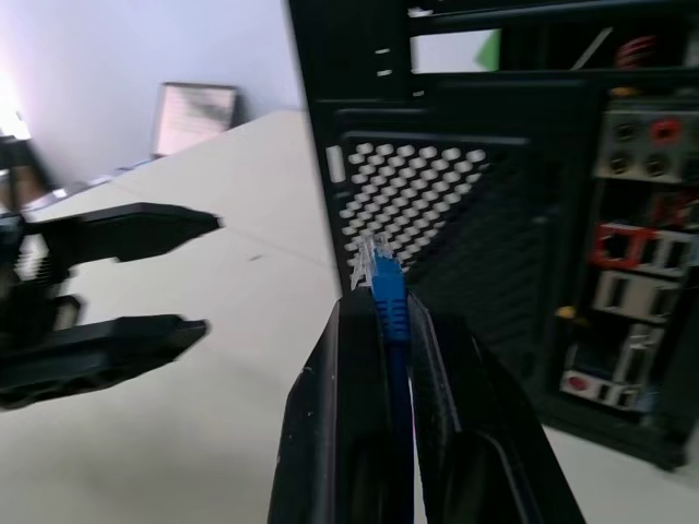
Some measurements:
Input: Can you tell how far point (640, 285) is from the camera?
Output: In this image, the depth of point (640, 285) is roughly 17.9 centimeters.
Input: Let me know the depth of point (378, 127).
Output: Point (378, 127) is at a depth of 20.0 centimeters.
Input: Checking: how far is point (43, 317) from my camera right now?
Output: The camera sees point (43, 317) at a depth of 17.6 centimeters.
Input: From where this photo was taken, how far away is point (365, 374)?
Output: Relative to the camera, point (365, 374) sits at a depth of 6.6 centimeters.
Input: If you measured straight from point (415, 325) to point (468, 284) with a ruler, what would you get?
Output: The Euclidean distance from point (415, 325) to point (468, 284) measures 15.2 centimeters.
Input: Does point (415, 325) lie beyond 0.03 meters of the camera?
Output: yes
